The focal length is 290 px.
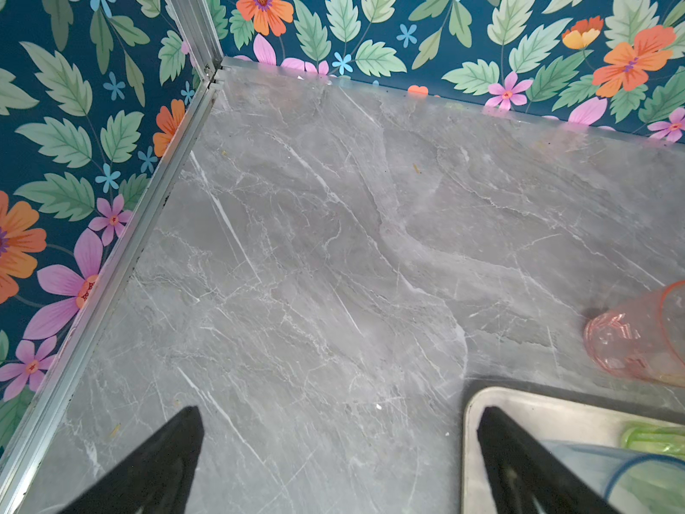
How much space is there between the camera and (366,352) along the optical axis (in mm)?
306

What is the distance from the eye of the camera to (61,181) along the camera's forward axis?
0.317 metres

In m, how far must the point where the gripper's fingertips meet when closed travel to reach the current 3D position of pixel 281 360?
0.223

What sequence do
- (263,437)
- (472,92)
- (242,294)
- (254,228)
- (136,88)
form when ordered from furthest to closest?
1. (472,92)
2. (136,88)
3. (254,228)
4. (242,294)
5. (263,437)

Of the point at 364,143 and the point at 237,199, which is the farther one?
the point at 364,143

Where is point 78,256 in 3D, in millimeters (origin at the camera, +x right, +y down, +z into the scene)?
(-320, 0, 350)

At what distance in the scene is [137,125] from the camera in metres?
0.399

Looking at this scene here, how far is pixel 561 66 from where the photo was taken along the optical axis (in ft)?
1.292

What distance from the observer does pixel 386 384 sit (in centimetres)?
29.5

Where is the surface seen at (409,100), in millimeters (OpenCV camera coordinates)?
(102, -222, 440)

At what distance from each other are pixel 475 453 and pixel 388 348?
0.393 feet

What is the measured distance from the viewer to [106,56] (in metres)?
0.338

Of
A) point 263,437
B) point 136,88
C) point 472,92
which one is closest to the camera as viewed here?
point 263,437

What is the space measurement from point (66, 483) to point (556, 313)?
51.6 cm

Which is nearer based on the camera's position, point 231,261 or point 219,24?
point 231,261

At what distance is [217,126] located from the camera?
410 millimetres

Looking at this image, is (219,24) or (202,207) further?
(219,24)

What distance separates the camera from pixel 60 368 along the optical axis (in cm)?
32.7

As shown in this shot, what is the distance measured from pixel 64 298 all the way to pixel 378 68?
1.678 feet

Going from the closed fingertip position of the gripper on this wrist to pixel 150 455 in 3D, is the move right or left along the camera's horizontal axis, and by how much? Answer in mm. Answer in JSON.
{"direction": "left", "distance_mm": 47}

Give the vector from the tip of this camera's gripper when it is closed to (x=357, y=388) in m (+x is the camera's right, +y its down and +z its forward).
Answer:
(0.016, 0.074, 0.200)

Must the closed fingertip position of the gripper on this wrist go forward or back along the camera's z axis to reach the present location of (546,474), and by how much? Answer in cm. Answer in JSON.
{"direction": "back", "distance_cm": 2.9}

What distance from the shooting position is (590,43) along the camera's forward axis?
366 mm

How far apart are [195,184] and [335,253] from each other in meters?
0.202

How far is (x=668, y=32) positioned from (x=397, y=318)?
0.449m

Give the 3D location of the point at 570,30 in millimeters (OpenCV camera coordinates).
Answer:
(283, -262, 359)

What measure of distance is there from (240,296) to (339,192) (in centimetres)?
17.1
